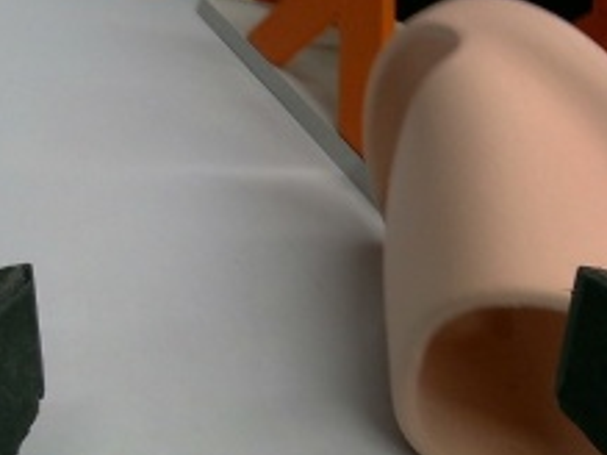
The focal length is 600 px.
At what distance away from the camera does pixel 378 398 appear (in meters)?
0.19

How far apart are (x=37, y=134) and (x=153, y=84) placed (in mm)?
85

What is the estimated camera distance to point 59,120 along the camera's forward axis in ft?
0.81

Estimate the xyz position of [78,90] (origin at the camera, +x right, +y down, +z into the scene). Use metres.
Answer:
(-0.104, -0.064, 0.273)

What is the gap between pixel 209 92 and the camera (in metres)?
0.32

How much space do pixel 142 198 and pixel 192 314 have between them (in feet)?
0.20

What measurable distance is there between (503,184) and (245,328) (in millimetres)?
89

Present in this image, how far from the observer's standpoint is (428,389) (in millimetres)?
175

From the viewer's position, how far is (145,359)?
167 mm

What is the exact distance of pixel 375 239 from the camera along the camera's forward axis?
0.27 metres

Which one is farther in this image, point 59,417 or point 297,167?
point 297,167

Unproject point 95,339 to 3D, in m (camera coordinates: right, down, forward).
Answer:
(-0.059, 0.032, 0.165)

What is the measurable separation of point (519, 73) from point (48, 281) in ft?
0.50

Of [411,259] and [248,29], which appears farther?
[248,29]

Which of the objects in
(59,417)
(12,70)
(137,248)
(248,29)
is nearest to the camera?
(59,417)

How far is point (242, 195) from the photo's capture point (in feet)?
0.83

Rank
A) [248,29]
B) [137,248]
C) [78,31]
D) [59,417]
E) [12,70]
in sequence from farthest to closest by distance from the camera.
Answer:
[248,29]
[78,31]
[12,70]
[137,248]
[59,417]

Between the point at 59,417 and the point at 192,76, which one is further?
the point at 192,76

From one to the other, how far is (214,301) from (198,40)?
229mm

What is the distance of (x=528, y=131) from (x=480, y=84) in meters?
0.02

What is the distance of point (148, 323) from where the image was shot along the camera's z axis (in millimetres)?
178

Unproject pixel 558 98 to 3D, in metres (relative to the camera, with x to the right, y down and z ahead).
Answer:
(0.072, -0.037, 0.181)

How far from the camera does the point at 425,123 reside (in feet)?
0.61
